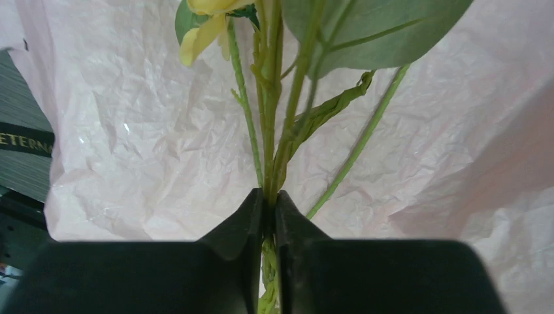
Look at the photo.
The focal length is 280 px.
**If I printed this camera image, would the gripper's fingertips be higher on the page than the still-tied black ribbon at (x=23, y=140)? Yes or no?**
No.

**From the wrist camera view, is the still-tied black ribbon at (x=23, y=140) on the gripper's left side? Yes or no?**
Yes.

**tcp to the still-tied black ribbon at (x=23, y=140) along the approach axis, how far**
3.5 inches.

